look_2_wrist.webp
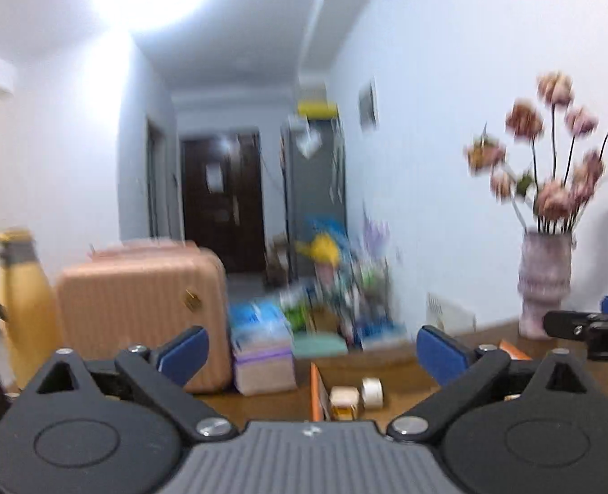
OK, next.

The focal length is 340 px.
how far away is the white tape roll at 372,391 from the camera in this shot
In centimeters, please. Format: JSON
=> {"estimate_cm": 45.4}
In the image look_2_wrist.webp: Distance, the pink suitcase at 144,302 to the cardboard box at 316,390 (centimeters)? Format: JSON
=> {"estimate_cm": 28.9}
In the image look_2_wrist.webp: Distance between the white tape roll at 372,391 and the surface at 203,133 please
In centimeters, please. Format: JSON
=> {"estimate_cm": 459.4}
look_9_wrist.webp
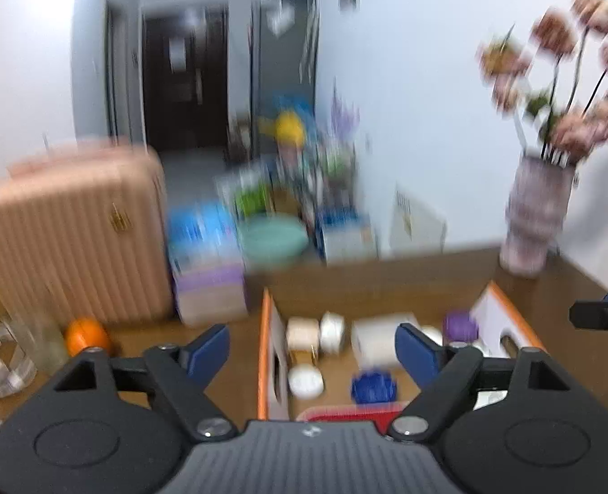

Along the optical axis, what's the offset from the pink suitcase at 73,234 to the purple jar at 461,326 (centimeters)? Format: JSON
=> {"estimate_cm": 8.3}
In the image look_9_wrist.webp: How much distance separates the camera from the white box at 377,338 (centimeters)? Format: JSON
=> {"estimate_cm": 39.7}
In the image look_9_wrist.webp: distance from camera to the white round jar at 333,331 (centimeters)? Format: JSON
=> {"estimate_cm": 40.7}
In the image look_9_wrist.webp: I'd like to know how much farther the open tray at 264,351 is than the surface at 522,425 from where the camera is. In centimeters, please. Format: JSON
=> {"estimate_cm": 28.5}
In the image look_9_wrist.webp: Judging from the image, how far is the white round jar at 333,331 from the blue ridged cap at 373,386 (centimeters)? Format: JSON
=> {"estimate_cm": 8.7}
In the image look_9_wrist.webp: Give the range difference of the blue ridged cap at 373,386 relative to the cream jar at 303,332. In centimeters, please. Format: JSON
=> {"estimate_cm": -6.2}
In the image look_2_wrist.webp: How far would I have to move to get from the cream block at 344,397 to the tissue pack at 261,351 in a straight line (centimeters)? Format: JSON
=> {"estimate_cm": 15.8}
